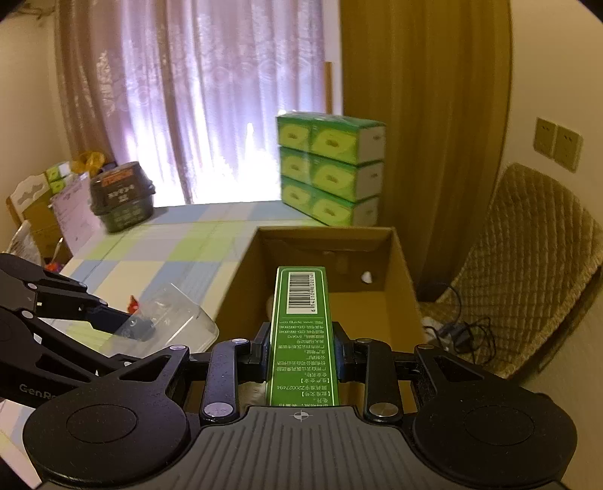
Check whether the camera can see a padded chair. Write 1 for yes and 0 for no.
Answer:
1
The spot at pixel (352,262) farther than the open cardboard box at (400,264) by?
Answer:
0.085 m
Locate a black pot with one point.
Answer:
(121,200)
